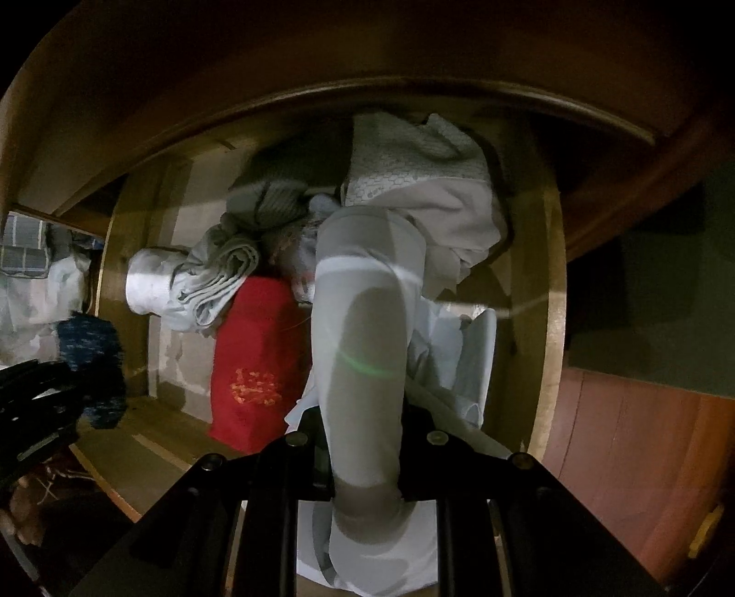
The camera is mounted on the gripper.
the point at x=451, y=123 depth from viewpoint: 6.9 inches
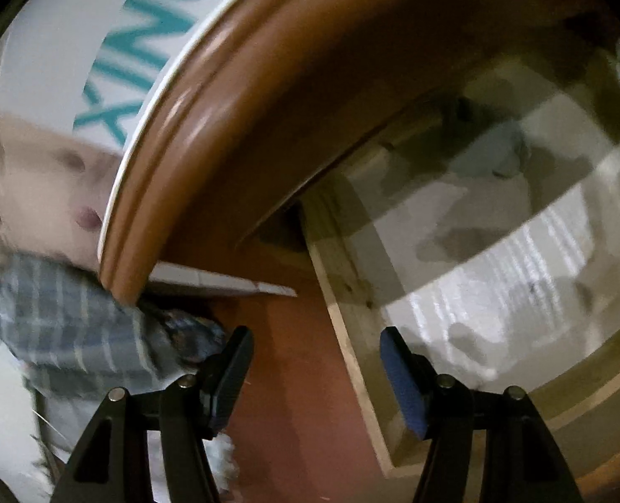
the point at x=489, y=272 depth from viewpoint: 6.2 inches
